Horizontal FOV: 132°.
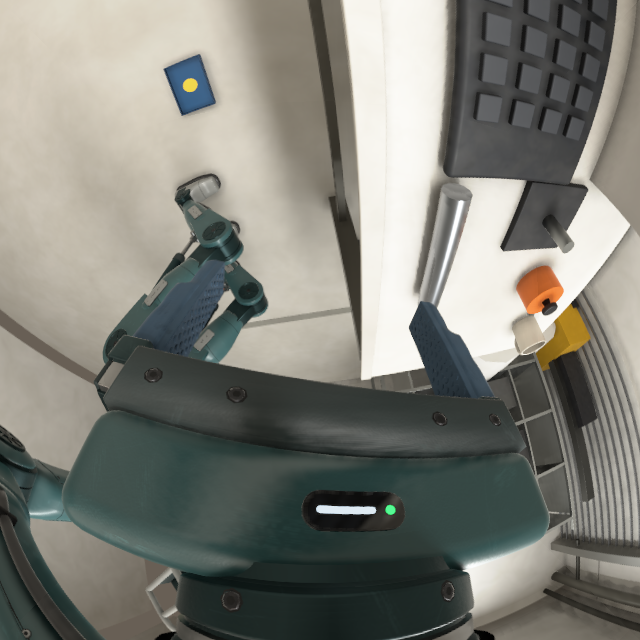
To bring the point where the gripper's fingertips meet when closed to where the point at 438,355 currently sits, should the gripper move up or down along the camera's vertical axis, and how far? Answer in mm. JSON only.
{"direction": "down", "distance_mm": 30}

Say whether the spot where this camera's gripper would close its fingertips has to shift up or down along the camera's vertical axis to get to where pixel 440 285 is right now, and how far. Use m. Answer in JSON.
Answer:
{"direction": "up", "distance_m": 0.035}

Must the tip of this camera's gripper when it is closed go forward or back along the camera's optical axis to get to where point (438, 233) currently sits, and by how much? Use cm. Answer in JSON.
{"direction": "forward", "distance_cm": 14.5}

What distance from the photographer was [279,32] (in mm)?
523

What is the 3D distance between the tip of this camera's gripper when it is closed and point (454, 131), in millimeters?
206

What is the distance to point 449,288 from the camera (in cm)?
44.5

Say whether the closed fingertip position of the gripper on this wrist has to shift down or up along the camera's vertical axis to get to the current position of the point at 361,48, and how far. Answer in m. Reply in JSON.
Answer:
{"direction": "up", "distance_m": 0.200}

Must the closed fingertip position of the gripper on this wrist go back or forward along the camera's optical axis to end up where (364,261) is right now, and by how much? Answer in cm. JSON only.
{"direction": "forward", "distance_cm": 21.3}

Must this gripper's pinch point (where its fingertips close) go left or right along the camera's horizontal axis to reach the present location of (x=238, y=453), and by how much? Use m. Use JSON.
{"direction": "left", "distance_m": 0.017}

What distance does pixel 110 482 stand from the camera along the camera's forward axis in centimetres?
3.3

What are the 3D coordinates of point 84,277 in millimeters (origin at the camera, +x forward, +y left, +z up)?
(1281, 1463, 264)

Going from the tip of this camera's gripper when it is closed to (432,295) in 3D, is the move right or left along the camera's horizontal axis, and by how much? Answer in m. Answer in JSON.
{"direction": "right", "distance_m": 0.165}

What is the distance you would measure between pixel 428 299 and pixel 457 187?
0.606 ft

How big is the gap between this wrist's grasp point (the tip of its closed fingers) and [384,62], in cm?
20.2

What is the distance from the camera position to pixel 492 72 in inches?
5.14

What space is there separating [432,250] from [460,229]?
0.173ft

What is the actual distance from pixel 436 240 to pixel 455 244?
0.024 metres

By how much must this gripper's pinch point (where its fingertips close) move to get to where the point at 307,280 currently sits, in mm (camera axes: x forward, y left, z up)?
(1447, 74, 215)

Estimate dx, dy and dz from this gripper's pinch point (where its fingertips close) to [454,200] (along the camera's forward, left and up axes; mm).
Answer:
(94, -137, 110)

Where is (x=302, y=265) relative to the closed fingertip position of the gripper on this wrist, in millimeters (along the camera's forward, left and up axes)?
(1335, 96, 282)
